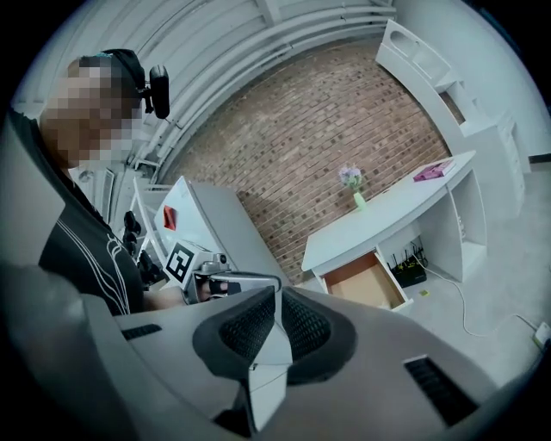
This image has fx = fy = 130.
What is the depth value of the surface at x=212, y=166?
It's about 144.6 centimeters away.
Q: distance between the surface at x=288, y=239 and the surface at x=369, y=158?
The distance is about 114.0 centimeters.
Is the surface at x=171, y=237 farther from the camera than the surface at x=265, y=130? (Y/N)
N.
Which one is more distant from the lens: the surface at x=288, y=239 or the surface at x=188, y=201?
The surface at x=288, y=239 is more distant.
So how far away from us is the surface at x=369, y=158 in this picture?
101.3 centimeters or so.
